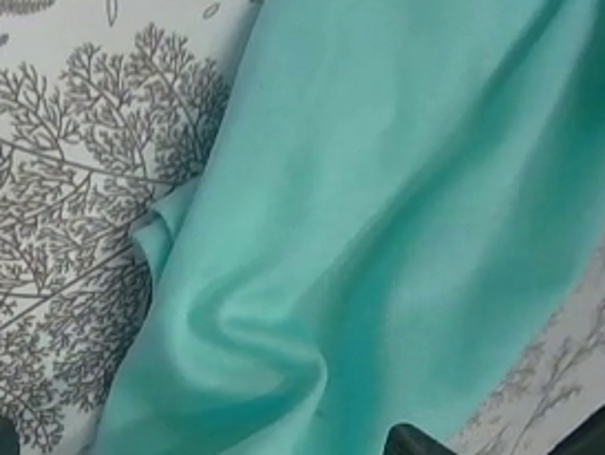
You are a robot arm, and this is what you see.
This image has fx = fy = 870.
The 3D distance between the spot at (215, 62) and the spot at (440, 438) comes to 11.7 centimeters.
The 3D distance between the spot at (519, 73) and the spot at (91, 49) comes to 11.8 centimeters.
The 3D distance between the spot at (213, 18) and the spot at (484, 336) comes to 11.6 centimeters.
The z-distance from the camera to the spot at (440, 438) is 24.0 centimeters.
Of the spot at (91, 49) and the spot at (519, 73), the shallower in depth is the spot at (91, 49).
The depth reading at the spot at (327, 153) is 21.6 centimeters.
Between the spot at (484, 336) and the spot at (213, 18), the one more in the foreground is the spot at (213, 18).
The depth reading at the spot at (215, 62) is 21.0 centimeters.
